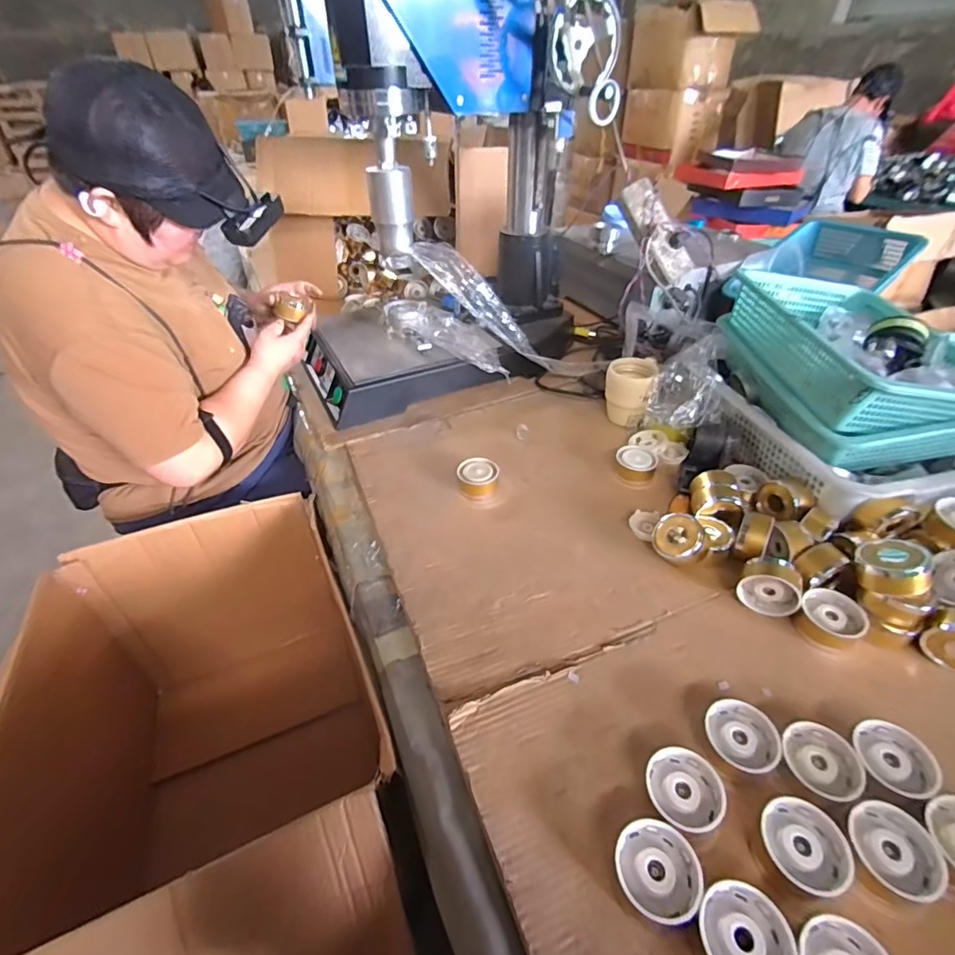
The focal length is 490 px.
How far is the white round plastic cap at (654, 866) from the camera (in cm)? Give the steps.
Opposite edges: (659, 820), (659, 924)
True size ≈ 9.0 cm
Size in pixels = 924 - 820 = 104 px
Depth = focal length × true size / size in pixels = 490 × 9.0 / 104 = 42.4 cm
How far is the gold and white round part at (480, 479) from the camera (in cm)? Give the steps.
Opposite edges: (479, 457), (479, 501)
True size ≈ 7.4 cm
Size in pixels = 501 - 457 = 44 px
Depth = focal length × true size / size in pixels = 490 × 7.4 / 44 = 82.4 cm
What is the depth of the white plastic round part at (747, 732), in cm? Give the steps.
Opposite edges: (706, 736), (779, 736)
True size ≈ 7.5 cm
Size in pixels = 779 - 706 = 73 px
Depth = focal length × true size / size in pixels = 490 × 7.5 / 73 = 50.3 cm
